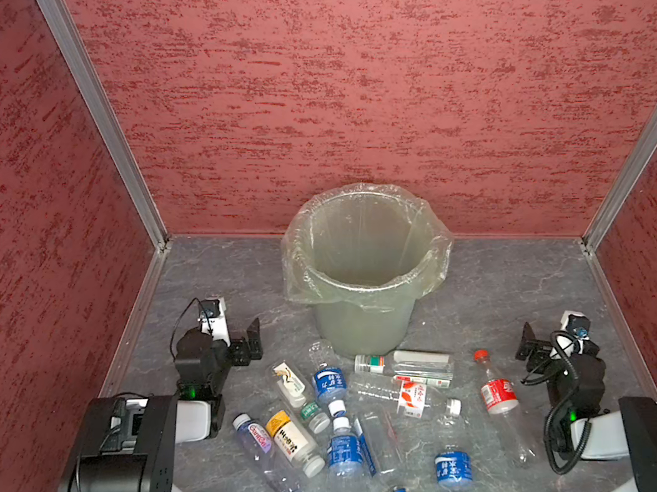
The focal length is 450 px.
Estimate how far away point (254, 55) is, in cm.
88.2
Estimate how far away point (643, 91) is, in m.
0.942
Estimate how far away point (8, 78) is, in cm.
72.5
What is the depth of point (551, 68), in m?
0.901
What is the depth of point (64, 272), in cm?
87.1
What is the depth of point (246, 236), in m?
1.234
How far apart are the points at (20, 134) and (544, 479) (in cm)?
110.9
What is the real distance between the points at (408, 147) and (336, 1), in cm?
34.5
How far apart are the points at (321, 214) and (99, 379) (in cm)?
62.0
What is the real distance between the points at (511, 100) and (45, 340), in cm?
103.1
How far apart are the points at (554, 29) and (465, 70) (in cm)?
17.1
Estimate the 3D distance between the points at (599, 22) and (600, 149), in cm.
30.5
